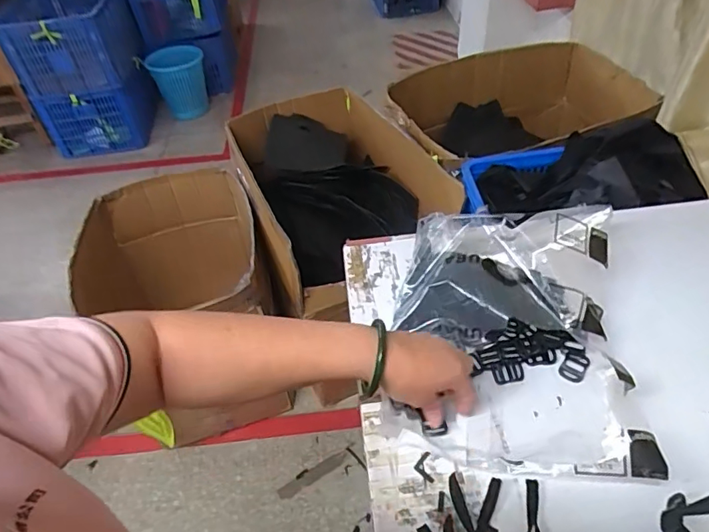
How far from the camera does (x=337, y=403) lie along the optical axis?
1.354 m

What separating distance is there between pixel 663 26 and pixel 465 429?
46.57 inches

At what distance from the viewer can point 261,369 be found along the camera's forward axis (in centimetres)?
42.9

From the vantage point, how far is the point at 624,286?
0.632m

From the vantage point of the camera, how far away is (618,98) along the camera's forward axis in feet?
4.619

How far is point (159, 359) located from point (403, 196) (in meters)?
1.013

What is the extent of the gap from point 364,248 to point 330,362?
323 mm

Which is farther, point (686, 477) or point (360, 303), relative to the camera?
point (360, 303)

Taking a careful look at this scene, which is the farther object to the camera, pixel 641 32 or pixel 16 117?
pixel 16 117

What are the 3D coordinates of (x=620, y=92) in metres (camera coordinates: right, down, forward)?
(0.729, -0.477, 1.385)

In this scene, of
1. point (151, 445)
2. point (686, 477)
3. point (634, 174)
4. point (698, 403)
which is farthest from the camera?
point (151, 445)

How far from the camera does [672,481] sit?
47.9 cm

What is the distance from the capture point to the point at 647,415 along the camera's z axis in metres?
0.520

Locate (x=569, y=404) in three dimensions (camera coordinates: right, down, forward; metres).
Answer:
(0.233, 0.150, 0.547)

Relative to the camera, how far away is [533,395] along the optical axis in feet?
1.831

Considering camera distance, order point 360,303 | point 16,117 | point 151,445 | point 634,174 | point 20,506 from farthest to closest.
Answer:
point 16,117 > point 151,445 > point 634,174 > point 360,303 > point 20,506

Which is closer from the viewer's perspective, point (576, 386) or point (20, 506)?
point (20, 506)

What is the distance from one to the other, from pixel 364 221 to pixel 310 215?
0.462 ft

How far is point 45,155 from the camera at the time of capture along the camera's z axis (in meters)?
2.140

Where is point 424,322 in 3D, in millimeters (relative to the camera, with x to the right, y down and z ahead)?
(79, 64, 572)

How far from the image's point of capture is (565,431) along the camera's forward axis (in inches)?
20.58

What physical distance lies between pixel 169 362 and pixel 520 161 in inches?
36.42

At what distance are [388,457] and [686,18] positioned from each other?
1.224 metres
